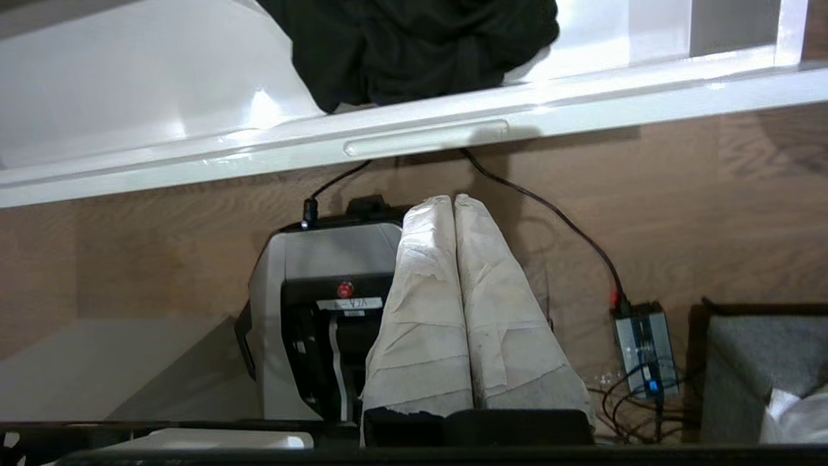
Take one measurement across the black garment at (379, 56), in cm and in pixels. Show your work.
Actual span ≈ 24.0 cm
Edges: (292, 56), (533, 56)
Span in pixels = 533 − 292 = 241 px
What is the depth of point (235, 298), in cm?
112.4
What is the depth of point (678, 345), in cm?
89.3
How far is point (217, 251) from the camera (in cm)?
108.8
